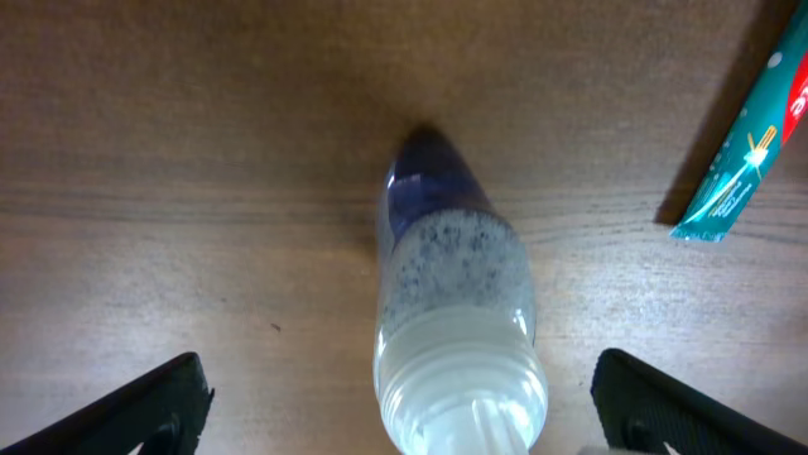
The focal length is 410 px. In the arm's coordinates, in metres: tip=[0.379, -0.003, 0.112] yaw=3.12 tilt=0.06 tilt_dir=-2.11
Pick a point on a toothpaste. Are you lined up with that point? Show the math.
Toothpaste: at (775, 106)
Spot straight below the gripper: (400, 331)
Offset right in the image ≈ 0.166 m
Offset up in the image ≈ 0.050 m
Image right, in the arm's axes = (cos(yaw), sin(yaw)) = (cos(3.12), sin(3.12)) = (-1.000, 0.022)
Image up, in the arm's axes = (-sin(yaw), cos(yaw)) = (-0.022, -1.000)
Move = offset right × image right + offset up × image up = 0.166 × (-1.000, 0.022) + 0.050 × (-0.022, -1.000) = (-0.167, -0.046) m
New position = tip + move = (0.379, -0.003) + (-0.167, -0.046) = (0.212, -0.049) m
Length of the move = √((-0.167)² + (-0.046)²) = 0.173 m
Lined up (within 0.02 m)? 0.173 ≥ 0.02, so no
